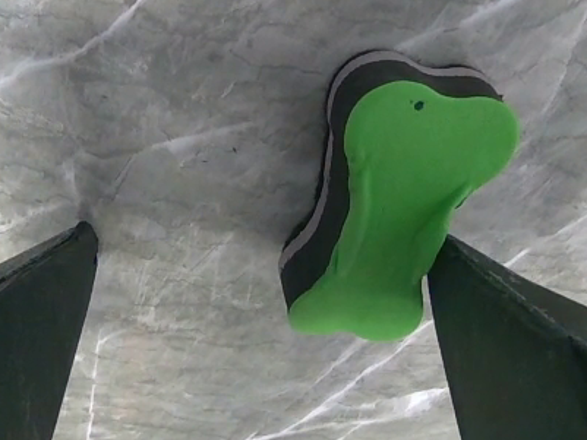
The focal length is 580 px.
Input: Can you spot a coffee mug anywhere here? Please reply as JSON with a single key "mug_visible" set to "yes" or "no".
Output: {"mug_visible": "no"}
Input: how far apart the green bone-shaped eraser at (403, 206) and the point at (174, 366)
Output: 10.2 cm
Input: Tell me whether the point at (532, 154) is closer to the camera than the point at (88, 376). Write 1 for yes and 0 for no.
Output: 1
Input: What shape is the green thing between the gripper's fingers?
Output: like a dog bone
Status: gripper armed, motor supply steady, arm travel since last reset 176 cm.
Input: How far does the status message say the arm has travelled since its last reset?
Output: 176 cm
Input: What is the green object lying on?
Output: The green object is lying on a grey surface with pale, marble-like veins.
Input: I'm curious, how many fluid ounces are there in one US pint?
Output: 16 US fluid ounces
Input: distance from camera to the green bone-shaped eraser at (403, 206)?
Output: 12.7 cm
